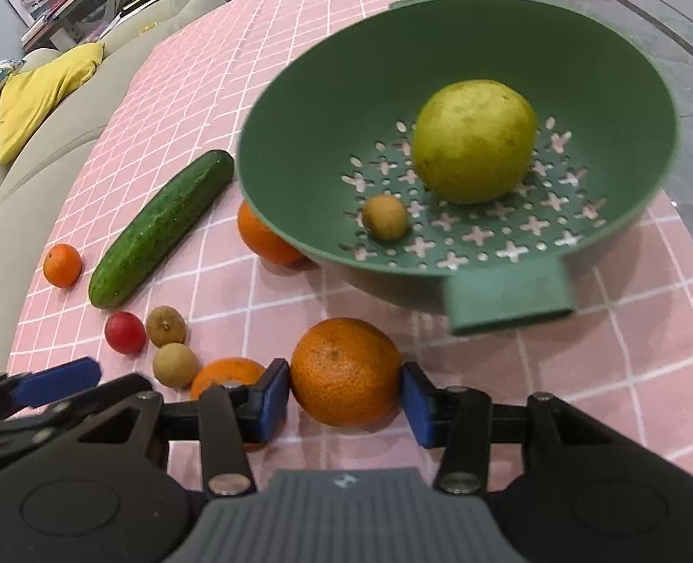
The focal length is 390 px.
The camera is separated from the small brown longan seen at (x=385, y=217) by 0.202 meters.
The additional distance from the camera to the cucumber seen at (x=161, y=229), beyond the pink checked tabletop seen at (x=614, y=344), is 0.119 meters.
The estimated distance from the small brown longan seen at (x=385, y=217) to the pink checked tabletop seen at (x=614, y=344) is 0.131 meters.
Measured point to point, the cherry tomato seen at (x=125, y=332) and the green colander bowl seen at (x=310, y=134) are 0.174 meters apart.
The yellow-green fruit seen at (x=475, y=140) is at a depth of 0.165 meters.
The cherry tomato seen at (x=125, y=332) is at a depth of 0.230 meters.
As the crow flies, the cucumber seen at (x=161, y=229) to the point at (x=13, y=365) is 0.275 meters.
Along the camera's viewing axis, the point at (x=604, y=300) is 0.158 meters out.
